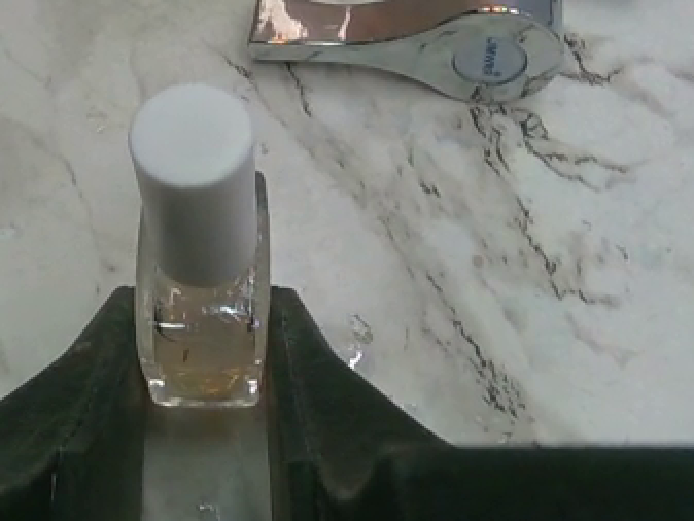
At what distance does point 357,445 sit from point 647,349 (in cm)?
10.2

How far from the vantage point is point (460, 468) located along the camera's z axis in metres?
0.037

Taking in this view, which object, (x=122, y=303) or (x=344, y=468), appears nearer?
(x=344, y=468)

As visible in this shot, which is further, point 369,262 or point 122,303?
point 369,262

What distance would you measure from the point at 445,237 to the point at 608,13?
7.7cm

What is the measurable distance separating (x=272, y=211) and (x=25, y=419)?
8.9 cm

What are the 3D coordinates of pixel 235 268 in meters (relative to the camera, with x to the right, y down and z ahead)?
(-0.016, 0.001, 0.115)

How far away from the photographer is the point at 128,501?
11.2cm

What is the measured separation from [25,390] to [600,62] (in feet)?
0.500

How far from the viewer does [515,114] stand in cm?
18.6

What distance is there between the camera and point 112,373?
0.334ft

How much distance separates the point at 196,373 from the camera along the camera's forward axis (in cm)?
13.3

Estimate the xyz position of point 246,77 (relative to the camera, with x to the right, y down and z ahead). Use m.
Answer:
(-0.023, -0.042, 0.182)

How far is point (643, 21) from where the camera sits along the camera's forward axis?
0.661ft

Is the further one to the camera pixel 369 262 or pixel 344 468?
pixel 369 262

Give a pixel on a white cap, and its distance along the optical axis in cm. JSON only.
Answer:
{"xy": [200, 262], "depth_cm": 10.9}

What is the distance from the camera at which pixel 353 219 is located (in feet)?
0.557

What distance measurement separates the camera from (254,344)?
0.131m
